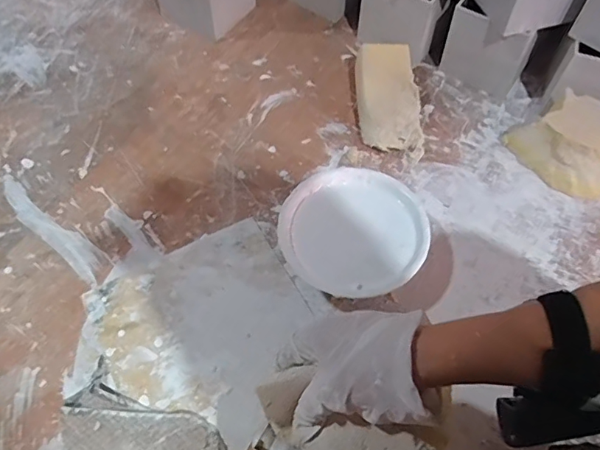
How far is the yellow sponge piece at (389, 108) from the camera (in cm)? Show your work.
Opposite edges: (382, 43), (392, 151)
Physical size ≈ 15.4 cm
Apparent size = √((392 - 382)² + (151 - 43)²) = 108 px
Focal length ≈ 500 px
Depth = focal length × physical size / apparent size = 500 × 15.4 / 108 = 71.3 cm
